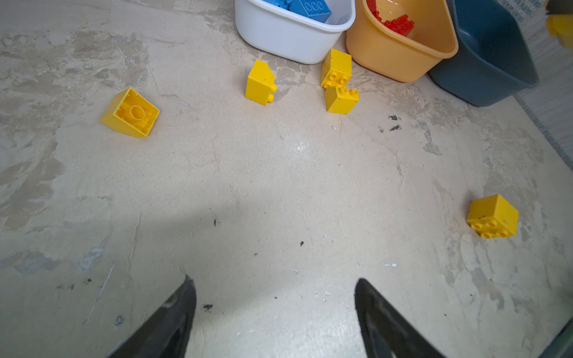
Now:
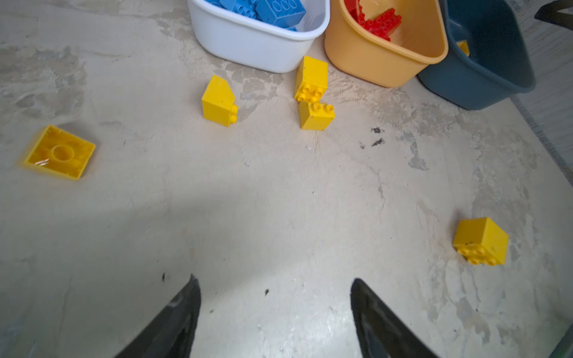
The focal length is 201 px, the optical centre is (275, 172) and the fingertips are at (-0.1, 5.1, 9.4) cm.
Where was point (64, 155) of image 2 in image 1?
[137, 115]
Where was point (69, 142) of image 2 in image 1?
[142, 105]
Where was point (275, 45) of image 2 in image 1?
[307, 36]
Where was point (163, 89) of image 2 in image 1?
[210, 71]
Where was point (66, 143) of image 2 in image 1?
[139, 105]
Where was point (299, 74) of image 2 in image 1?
[325, 65]
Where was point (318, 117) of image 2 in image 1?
[344, 99]
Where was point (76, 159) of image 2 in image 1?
[145, 120]
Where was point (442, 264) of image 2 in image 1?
[457, 236]
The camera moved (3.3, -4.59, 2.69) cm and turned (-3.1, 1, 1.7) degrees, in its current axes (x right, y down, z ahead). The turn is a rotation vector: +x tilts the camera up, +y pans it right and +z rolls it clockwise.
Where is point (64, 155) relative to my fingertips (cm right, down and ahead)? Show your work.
Match in image 1: (137, 115)
Lens distortion: small
Without the rotation = (137, 115) rotated by (3.1, -1, -1.7) degrees = (128, 107)
Parallax in x = 128 − 64 = 64 px
Pixels from centre = 128 − 275 = -147 px
Depth = (focal length × move right − pixels from centre × move ahead) / parallax = (201 × 3.3 − (-147) × 2.69) / 64 = (663.3 − (-395.43)) / 64 = 1058.73 / 64 = 16.5 cm
Right of the camera = (x − centre x) × depth / focal length = (64 − 275) × 16.5 / 201 = -17.3 cm
Down from the camera = (y − centre y) × depth / focal length = (155 − 172) × 16.5 / 201 = -1.4 cm
Offset = (right, down, depth) − fingertips = (-17.3, -1.4, 16.5) − (-0.1, 5.1, 9.4) = (-17.2, -6.5, 7.1) cm
Would closing now pinch that exact spot? no
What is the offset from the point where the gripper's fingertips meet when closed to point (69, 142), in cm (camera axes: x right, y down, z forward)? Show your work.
Match in image 1: (142, 105)
Lens distortion: small
Without the rotation = (142, 105) rotated by (3.1, -1, -1.7) degrees = (132, 96)
Parallax in x = 132 − 69 = 63 px
Pixels from centre = 132 − 275 = -143 px
Depth = (focal length × move right − pixels from centre × move ahead) / parallax = (201 × 3.3 − (-143) × 2.69) / 63 = (663.3 − (-384.67)) / 63 = 1047.97 / 63 = 16.6 cm
Right of the camera ≈ -17.1 cm
Down from the camera ≈ -2.3 cm
Offset = (right, down, depth) − fingertips = (-17.1, -2.3, 16.6) − (-0.1, 5.1, 9.4) = (-17.0, -7.4, 7.2) cm
Would closing now pinch that exact spot? no
